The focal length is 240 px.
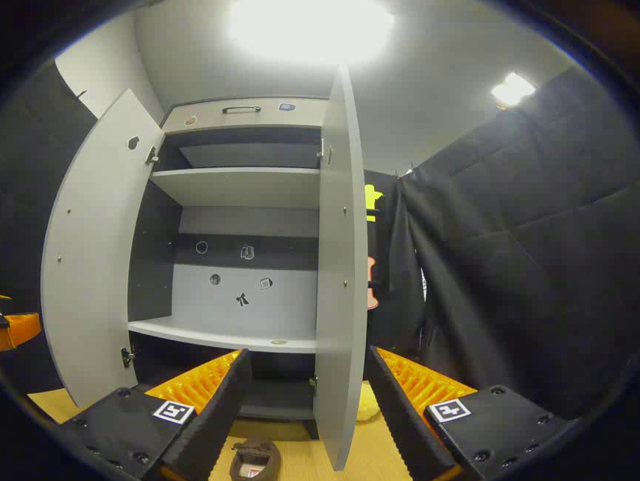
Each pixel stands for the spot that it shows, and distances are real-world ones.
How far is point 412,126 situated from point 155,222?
5.748 ft

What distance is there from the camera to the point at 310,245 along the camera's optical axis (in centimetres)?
77.7

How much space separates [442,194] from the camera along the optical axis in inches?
41.89

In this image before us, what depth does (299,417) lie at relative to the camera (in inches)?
14.35

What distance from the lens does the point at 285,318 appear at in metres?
0.703

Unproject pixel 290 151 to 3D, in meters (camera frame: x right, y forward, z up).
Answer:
(-0.092, 0.713, 0.328)

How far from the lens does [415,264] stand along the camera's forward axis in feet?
3.983

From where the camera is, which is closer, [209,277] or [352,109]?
[352,109]

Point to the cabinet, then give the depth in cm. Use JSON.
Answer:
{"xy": [219, 336], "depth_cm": 46.2}

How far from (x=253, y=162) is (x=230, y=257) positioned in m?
0.381

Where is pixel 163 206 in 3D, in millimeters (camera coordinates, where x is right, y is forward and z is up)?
(-481, 609, 128)

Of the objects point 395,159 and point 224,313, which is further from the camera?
point 395,159

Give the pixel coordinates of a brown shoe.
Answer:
(255, 464)

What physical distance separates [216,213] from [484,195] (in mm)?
1058

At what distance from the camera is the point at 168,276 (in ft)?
2.133

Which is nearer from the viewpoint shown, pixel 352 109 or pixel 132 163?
pixel 352 109

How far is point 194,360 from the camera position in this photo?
24.58 inches

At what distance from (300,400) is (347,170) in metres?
0.572

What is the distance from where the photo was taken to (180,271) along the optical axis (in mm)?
696
